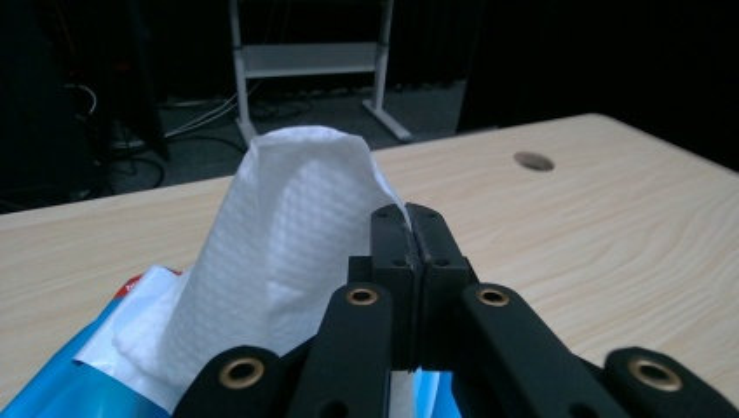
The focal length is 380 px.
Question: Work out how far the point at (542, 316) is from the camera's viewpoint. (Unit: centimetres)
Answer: 27.4

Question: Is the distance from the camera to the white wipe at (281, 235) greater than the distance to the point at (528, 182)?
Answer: no

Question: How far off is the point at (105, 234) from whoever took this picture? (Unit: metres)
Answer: 0.299

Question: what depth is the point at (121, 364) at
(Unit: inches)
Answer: 5.7

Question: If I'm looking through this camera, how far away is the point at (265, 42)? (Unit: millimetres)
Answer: 2002

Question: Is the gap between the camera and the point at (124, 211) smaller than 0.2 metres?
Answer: no

